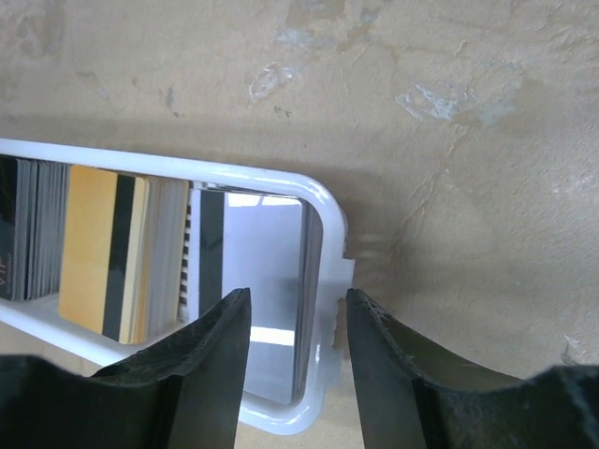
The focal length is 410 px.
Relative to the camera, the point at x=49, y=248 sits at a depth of 25.3 centimetres.
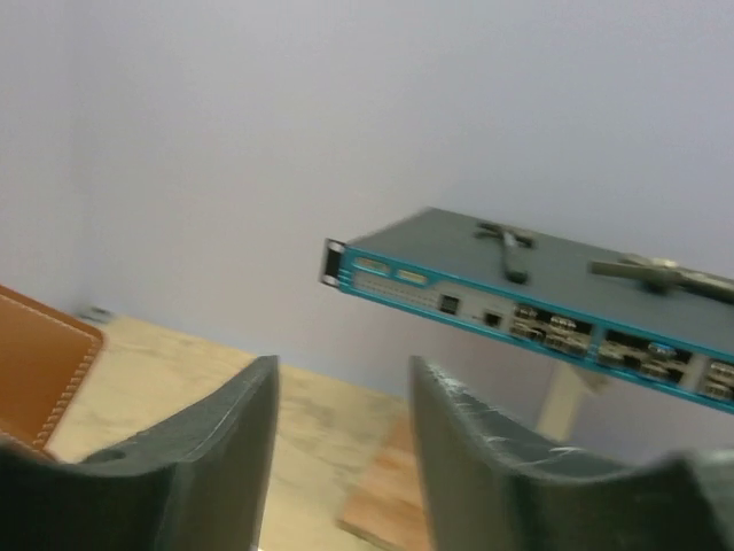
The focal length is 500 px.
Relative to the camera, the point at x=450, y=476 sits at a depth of 9.1 centimetres.
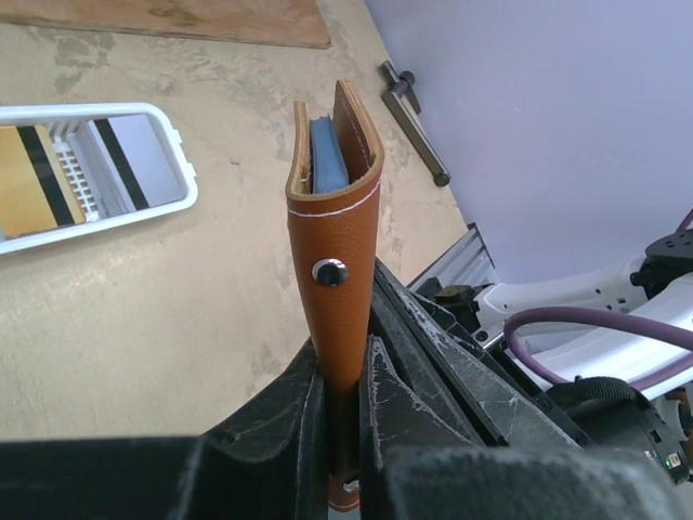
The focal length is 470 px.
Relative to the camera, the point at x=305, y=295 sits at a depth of 9.6 centimetres.
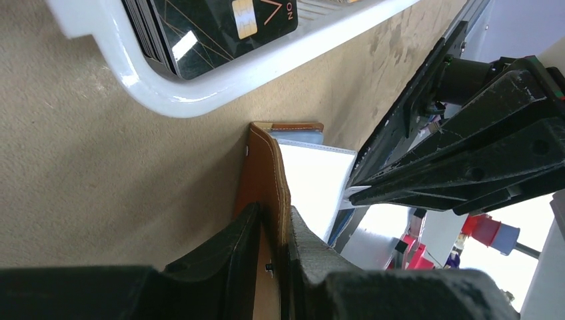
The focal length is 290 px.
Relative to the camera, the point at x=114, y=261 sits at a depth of 12.9 centimetres.
